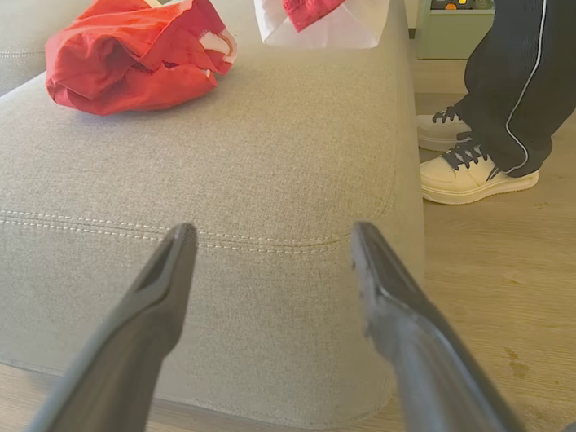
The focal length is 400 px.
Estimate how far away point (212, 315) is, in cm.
31.6
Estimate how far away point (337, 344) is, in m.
0.32
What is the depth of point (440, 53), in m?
1.47
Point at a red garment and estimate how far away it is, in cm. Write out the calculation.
Position in the image: (134, 59)
Edge pixels: (46, 48), (235, 48)
Span in pixels = 235 - 46 = 189 px
Actual span ≈ 18.0 cm
Distance from the camera = focal length * actual span / span in pixels = 400 * 18.0 / 189 = 38.1 cm
